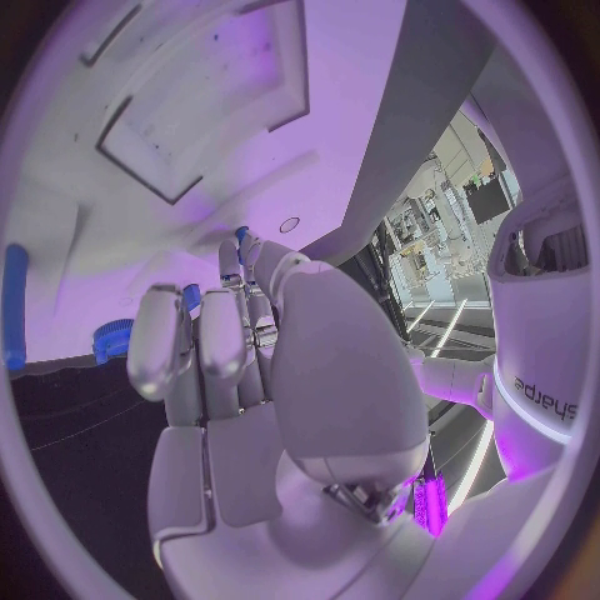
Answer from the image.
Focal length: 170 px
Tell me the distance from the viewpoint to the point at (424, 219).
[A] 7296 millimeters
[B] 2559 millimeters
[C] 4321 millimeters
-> B
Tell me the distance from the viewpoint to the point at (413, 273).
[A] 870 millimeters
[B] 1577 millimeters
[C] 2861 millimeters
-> C
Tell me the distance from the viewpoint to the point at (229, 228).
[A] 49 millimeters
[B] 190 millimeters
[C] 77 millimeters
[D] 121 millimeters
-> D
